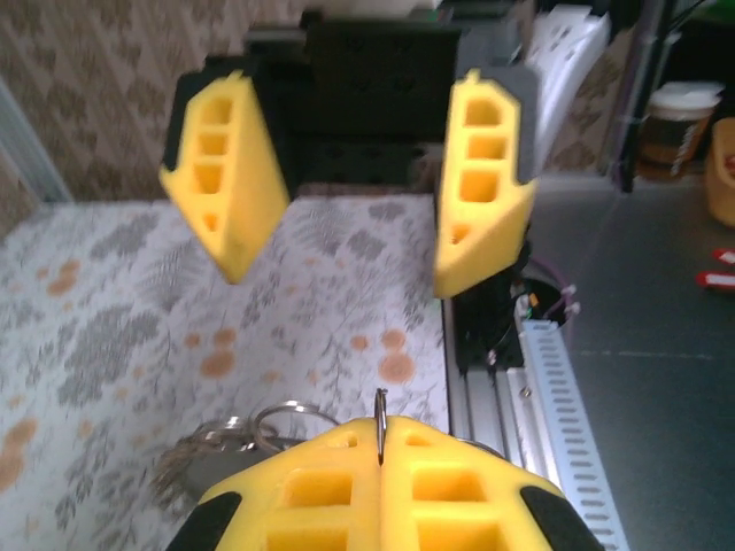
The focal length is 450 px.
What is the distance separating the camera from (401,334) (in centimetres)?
52.1

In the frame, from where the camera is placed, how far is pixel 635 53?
0.619 meters

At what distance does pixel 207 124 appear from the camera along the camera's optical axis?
14.3 cm

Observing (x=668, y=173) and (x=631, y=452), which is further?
(x=668, y=173)

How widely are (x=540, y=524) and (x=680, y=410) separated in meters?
0.471

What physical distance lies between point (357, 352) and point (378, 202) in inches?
12.16

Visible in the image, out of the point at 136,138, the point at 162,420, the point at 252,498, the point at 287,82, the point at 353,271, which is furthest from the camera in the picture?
the point at 136,138

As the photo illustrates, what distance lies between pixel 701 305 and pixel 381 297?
377mm

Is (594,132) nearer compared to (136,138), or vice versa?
(594,132)

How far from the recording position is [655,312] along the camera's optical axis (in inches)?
20.38

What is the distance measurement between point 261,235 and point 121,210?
2.425 ft

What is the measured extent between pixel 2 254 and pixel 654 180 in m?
1.040

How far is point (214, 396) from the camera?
47.4cm

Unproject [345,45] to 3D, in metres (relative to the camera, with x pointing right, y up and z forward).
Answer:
(-0.009, 0.078, 0.150)

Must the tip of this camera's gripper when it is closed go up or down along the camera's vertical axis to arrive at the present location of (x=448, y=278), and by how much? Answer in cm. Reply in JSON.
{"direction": "up", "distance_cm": 3.4}

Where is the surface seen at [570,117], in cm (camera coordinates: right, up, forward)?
(31.3, 25.0, 69.9)

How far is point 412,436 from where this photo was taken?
82 millimetres

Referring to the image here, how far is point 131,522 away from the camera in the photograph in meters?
0.383

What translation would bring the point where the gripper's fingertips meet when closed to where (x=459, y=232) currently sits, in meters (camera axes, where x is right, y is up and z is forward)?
(0.022, 0.046, 0.029)

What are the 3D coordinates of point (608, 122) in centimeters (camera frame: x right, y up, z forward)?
(37.3, 24.3, 69.8)

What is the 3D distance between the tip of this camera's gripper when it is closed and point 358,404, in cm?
37.5

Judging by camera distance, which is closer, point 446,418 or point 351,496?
point 351,496

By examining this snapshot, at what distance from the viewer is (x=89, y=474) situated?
419mm

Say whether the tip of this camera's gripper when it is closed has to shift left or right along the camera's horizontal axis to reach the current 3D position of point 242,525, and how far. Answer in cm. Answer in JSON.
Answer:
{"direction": "left", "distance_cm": 1.8}

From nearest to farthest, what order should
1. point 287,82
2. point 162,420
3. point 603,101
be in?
point 287,82
point 162,420
point 603,101

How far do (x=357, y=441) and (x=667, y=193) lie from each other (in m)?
0.788

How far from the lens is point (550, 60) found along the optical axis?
41.5cm
